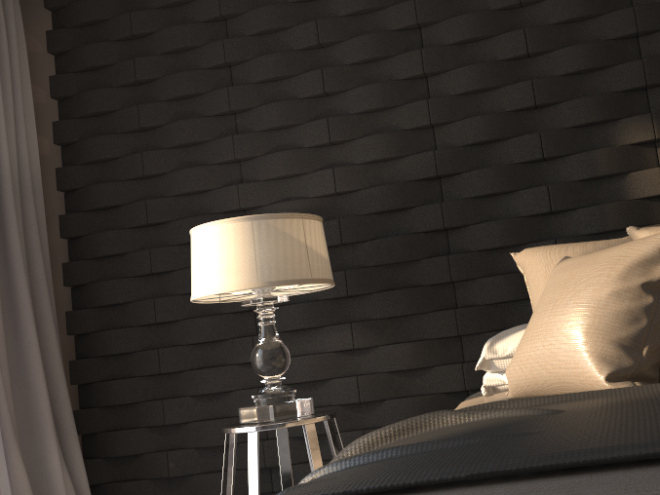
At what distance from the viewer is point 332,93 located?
337cm

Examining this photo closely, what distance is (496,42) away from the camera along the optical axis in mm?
3161

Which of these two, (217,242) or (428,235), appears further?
(428,235)

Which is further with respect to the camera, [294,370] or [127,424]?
[127,424]

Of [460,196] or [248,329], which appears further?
[248,329]

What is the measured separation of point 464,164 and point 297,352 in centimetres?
96

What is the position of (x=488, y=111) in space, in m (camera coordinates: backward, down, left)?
(-3.16, -0.51, -0.60)

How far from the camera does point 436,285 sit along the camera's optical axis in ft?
10.4

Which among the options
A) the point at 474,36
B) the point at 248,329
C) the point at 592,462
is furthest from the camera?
the point at 248,329

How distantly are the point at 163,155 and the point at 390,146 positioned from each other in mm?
957

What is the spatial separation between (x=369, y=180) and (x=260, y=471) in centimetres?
118

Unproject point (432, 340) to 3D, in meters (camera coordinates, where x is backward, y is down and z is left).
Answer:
(-3.15, 0.34, -0.38)

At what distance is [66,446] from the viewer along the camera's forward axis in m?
3.48

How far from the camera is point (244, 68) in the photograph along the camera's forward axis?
11.5 ft

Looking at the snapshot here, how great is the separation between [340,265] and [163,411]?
0.90m

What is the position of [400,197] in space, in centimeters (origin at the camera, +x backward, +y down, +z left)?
(-322, -19, -26)

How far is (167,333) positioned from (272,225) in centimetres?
106

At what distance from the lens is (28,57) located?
12.8ft

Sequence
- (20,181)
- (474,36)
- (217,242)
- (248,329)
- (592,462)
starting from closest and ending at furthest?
(592,462), (217,242), (474,36), (248,329), (20,181)

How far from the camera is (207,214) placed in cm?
350

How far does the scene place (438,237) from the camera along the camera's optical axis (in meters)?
3.19

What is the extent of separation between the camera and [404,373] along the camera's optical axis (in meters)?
3.19

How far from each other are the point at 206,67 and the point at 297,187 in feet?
2.10
